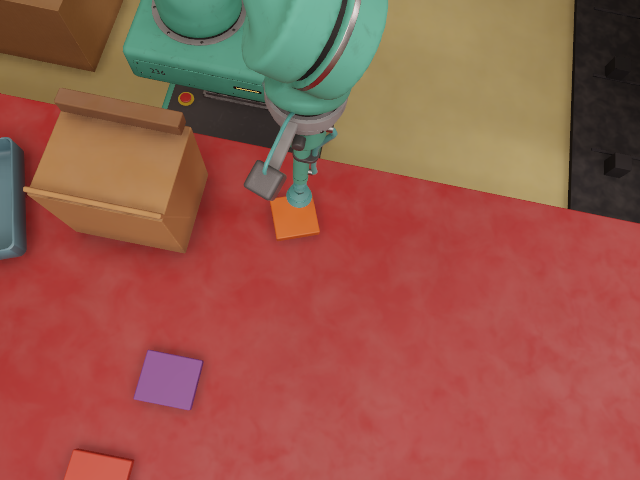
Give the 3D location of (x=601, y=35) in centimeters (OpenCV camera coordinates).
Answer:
(113.5, -82.5, 193.9)

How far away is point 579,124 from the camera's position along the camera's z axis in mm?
1806

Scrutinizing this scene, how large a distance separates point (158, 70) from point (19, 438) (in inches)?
24.61

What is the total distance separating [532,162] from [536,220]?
1205mm

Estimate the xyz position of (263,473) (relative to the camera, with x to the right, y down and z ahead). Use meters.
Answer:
(-0.067, 0.278, 0.572)

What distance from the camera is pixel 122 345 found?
605 mm

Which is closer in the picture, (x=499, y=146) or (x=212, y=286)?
(x=212, y=286)

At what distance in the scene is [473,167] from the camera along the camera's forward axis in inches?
68.91

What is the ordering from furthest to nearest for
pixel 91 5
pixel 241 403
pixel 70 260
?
pixel 91 5, pixel 70 260, pixel 241 403

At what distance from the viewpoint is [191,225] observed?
0.65 metres

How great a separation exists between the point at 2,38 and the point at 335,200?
1.63 meters

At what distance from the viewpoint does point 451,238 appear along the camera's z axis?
0.68 meters

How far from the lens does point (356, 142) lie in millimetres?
1749

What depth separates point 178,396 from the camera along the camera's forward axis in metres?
0.58

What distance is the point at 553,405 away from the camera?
618mm

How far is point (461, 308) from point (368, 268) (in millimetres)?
136

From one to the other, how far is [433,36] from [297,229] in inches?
61.63

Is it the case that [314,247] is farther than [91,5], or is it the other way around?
[91,5]

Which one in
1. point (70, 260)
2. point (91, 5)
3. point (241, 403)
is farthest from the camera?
point (91, 5)

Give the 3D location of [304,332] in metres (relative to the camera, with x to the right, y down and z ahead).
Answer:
(-0.020, 0.120, 0.625)

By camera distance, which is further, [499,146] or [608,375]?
[499,146]

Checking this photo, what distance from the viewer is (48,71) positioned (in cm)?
175.1

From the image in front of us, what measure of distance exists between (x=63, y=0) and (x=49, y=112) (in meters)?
1.06
